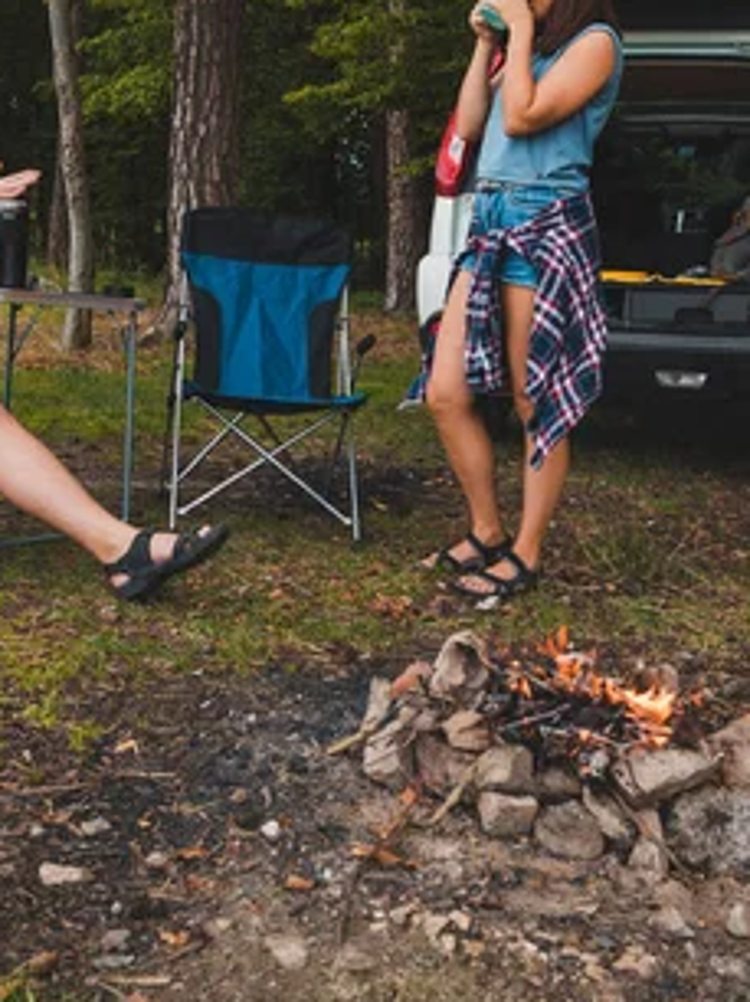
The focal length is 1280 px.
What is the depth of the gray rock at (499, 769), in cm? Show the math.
Endpoints: (471, 770), (535, 770)
Physical size ≈ 10.9 cm
Size in pixels = 535 − 471 = 64 px
Distance = focal length × physical size / size in pixels = 1280 × 10.9 / 64 = 218.0 cm
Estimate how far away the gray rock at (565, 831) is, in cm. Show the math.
Endpoints: (532, 833), (604, 833)
Physical size ≈ 12.0 cm
Size in pixels = 604 − 532 = 72 px
Distance = focal length × physical size / size in pixels = 1280 × 12.0 / 72 = 213.3 cm
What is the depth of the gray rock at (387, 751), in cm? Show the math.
Endpoints: (387, 724), (387, 786)
Physical size ≈ 11.2 cm
Size in pixels = 786 − 724 = 62 px
Distance = focal length × physical size / size in pixels = 1280 × 11.2 / 62 = 231.2 cm
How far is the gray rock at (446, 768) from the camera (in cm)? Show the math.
Endpoints: (416, 756), (476, 756)
Physical size ≈ 10.8 cm
Size in pixels = 476 − 416 = 60 px
Distance = focal length × physical size / size in pixels = 1280 × 10.8 / 60 = 230.4 cm
